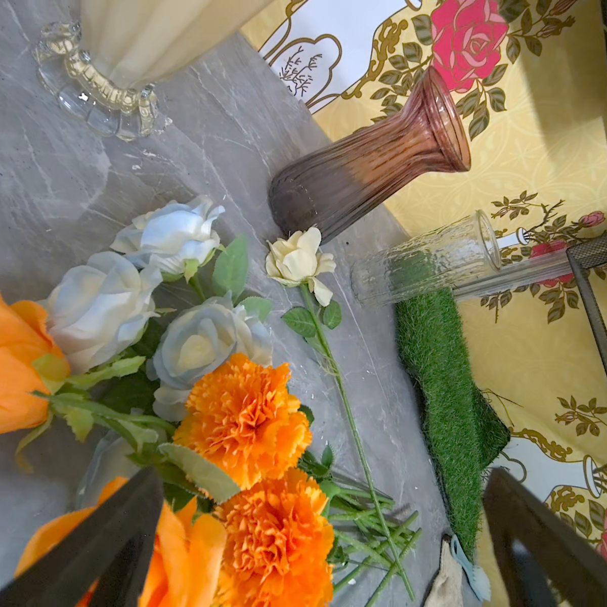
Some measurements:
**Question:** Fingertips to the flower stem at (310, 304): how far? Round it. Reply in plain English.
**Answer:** About 33 cm from the flower stem at (310, 304).

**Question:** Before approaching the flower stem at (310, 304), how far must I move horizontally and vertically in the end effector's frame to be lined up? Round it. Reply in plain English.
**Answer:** You'd move 1 cm left and 11 cm down.

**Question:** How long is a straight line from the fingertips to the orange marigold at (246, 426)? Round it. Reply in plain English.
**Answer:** I'd put it at 10 cm.

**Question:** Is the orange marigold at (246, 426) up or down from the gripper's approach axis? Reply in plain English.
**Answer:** You'd move down.

